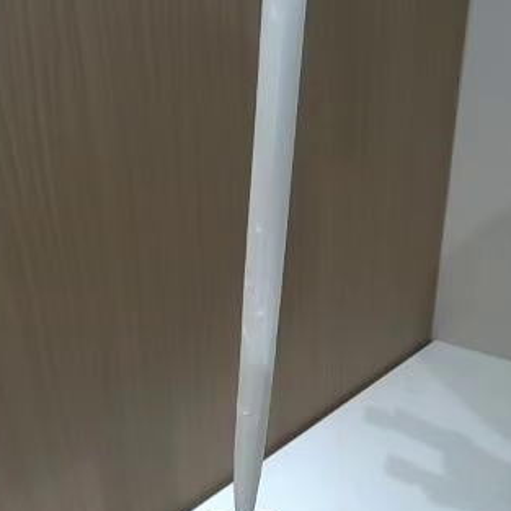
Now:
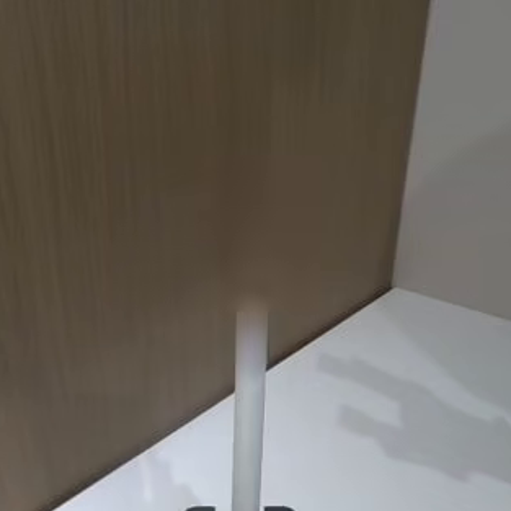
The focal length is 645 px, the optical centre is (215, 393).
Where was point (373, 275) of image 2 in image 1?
[413, 328]
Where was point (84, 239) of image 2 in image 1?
[161, 315]
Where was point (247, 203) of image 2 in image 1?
[298, 275]
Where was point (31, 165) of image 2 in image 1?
[121, 258]
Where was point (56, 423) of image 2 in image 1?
[134, 475]
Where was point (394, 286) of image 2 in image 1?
[434, 339]
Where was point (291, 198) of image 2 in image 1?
[337, 267]
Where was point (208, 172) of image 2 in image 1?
hidden
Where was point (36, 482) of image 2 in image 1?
out of view
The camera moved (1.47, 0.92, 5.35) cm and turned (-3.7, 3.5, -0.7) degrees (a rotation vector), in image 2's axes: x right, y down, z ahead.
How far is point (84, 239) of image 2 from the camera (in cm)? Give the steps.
Same point in image 1: (161, 315)
Lens distortion: small
Corrected for the turn = (161, 315) rotated by (3.7, -3.5, 0.7) degrees = (122, 271)
Shift in x = 122 − 84 = 38 px
Pixels from centre = 122 − 215 = -93 px
Depth = (focal length × move right − pixels from centre × move ahead) / shift = (645 × 1.47 − (-93) × 5.35) / 38 = (948.15 − (-497.55)) / 38 = 1445.7 / 38 = 38.0 cm
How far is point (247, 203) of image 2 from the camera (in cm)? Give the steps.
Same point in image 1: (298, 275)
Lens distortion: small
Corrected for the turn = (298, 275) rotated by (3.7, -3.5, 0.7) degrees = (261, 233)
Shift in y = 233 − 203 = 30 px
Pixels from centre = 233 − 393 = -160 px
Depth = (focal length × move down − pixels from centre × move ahead) / shift = (645 × 0.92 − (-160) × 5.35) / 30 = (593.4 − (-856)) / 30 = 1449.4 / 30 = 48.3 cm
